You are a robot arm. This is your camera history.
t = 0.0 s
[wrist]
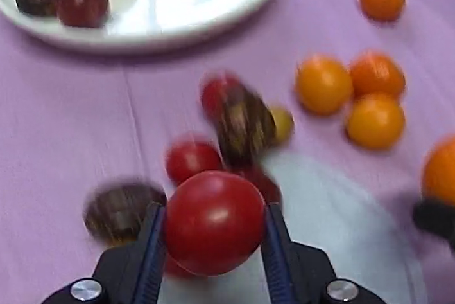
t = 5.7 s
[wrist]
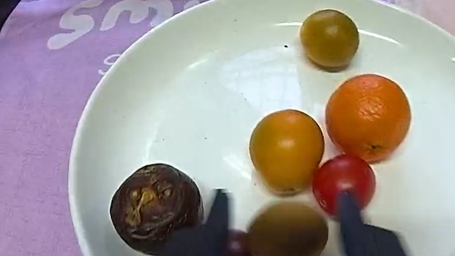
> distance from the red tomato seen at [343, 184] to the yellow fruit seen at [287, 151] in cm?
3.0 cm
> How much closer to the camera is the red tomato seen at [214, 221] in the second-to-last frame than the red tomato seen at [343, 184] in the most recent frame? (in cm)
6.0 cm
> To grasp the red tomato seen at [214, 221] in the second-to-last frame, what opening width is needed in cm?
2.8 cm
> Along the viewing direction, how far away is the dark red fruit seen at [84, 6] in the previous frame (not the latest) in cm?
25.9 cm
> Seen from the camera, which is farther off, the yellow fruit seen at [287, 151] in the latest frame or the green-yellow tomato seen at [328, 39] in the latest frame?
The green-yellow tomato
